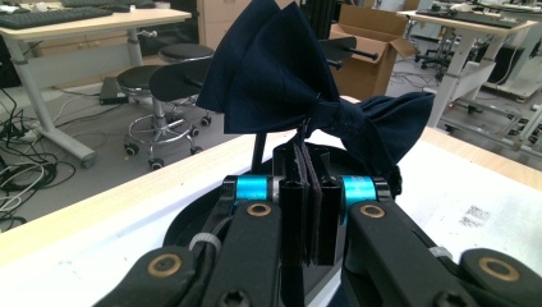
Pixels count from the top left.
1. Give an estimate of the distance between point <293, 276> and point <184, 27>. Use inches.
110.3 in.
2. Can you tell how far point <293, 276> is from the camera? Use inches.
3.4 in.
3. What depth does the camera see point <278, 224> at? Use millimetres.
66 mm.
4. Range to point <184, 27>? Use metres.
2.502 m.
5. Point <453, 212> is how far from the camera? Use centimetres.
36.6 cm.
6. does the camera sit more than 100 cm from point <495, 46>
Yes.
